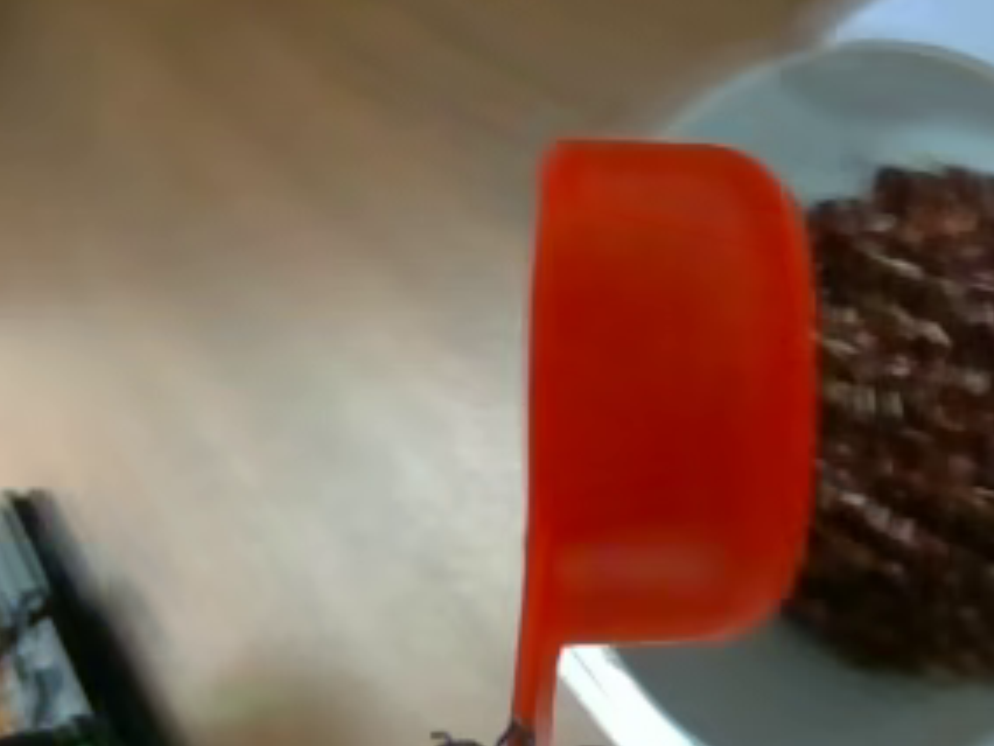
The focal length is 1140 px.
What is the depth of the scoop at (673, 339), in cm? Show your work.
Physical span ≈ 4.7 cm
Endpoints: (660, 638), (683, 144)
Span in the image = sqrt((683 - 660)^2 + (638 - 144)^2) = 495 px
Distance from the camera = focal length * physical span / span in the image = 1140 * 4.7 / 495 = 10.8 cm
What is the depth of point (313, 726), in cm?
44.0
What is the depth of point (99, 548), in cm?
59.4
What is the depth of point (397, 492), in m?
0.404
